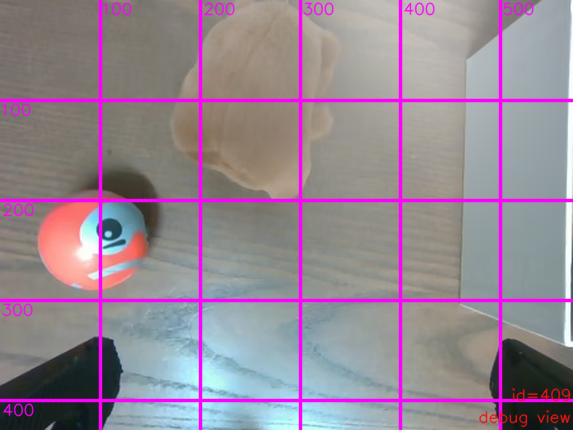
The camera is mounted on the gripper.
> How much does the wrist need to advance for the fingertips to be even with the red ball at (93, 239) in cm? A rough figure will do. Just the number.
12
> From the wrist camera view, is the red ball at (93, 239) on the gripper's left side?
yep
